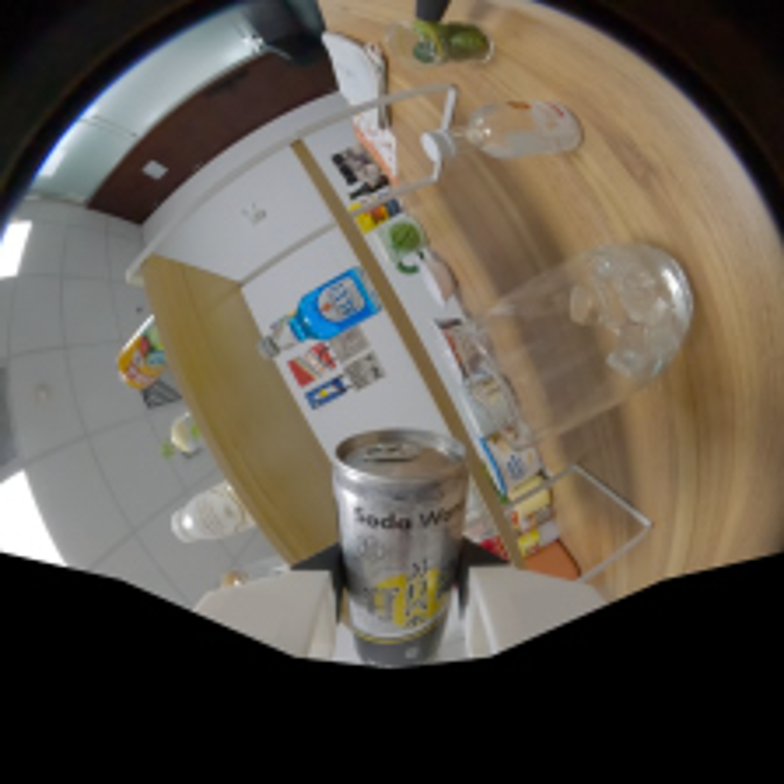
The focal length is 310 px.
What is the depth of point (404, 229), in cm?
57.1
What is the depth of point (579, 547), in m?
0.531
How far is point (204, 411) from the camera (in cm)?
20.8
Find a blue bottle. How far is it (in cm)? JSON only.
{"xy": [348, 299], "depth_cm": 20.0}
